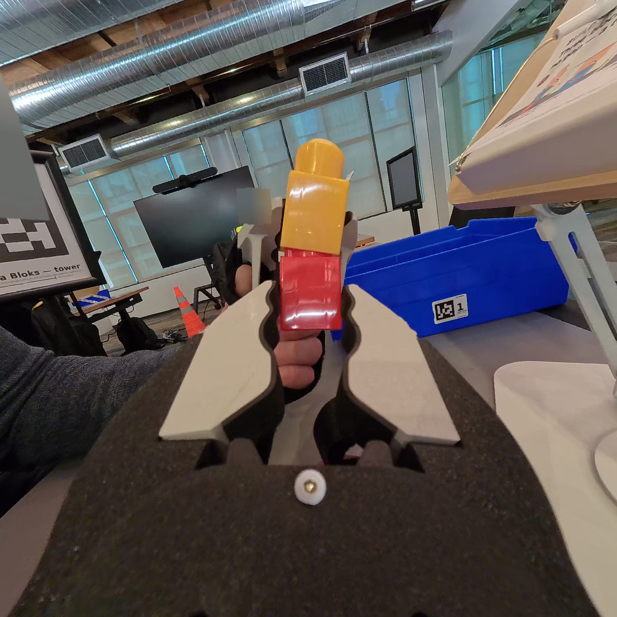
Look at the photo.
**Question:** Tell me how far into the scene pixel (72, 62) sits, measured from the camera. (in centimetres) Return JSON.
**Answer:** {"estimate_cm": 256.7}

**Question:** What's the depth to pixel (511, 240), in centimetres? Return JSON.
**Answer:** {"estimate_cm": 27.8}

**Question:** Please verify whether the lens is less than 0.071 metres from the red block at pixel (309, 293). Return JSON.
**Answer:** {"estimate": false}

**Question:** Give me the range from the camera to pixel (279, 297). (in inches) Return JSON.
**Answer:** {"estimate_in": 5.0}

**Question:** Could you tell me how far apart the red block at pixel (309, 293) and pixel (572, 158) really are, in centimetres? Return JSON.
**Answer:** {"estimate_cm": 11.2}

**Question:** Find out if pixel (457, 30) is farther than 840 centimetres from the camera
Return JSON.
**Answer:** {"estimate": false}

